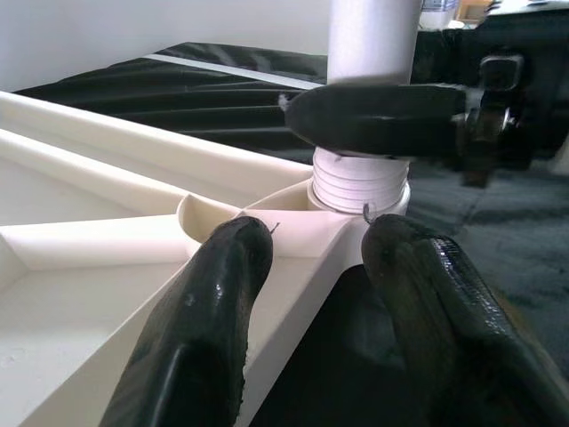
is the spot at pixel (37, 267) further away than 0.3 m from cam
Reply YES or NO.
NO.
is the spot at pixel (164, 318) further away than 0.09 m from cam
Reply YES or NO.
NO.
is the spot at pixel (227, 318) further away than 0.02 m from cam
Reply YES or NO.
YES.
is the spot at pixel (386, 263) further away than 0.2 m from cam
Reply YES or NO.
NO.
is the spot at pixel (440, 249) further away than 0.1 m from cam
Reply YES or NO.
NO.
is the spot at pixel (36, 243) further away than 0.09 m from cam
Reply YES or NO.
YES.
